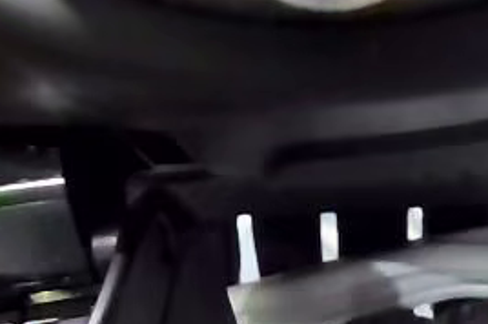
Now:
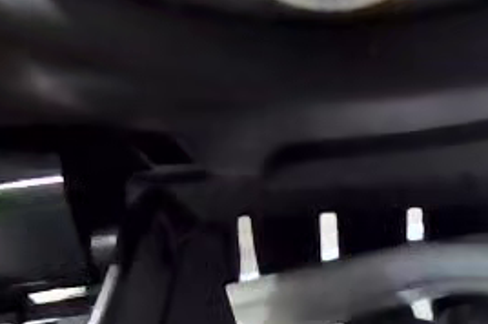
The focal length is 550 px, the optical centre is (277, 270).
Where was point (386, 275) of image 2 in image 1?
moved
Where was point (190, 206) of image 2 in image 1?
on the gripper
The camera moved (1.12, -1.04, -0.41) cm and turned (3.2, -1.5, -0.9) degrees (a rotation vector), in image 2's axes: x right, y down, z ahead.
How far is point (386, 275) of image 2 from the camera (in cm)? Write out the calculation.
In image 1: it moved, so can't triangulate
Depth: about 10.3 cm
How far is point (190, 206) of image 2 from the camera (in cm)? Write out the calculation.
In image 1: it moves with the camera, so can't triangulate
Depth: about 6.7 cm
